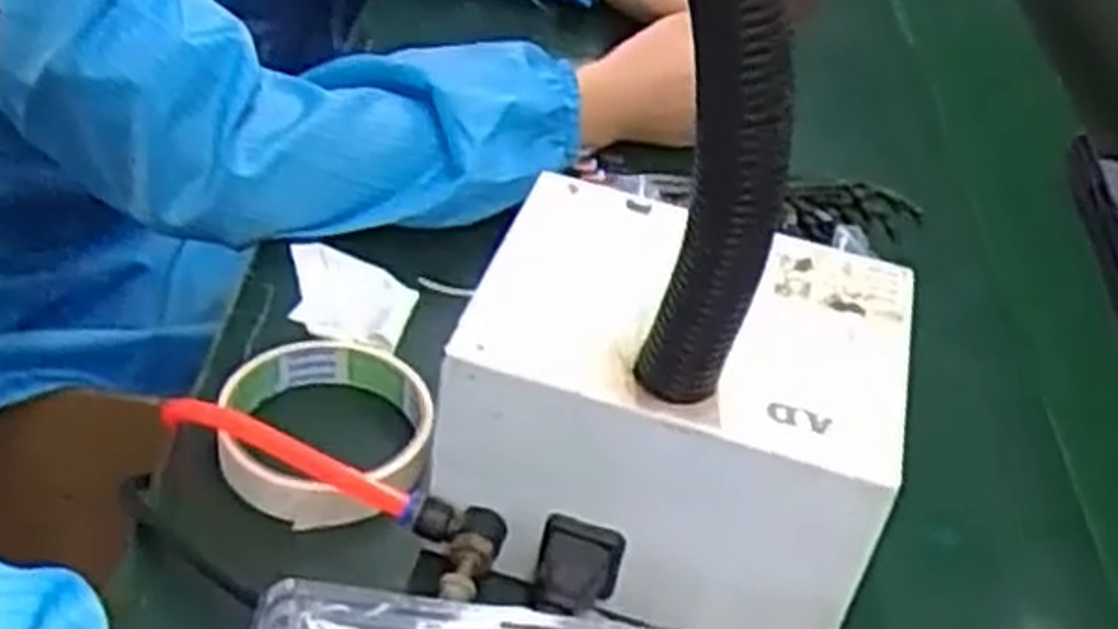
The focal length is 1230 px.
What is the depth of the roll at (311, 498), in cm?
51.0
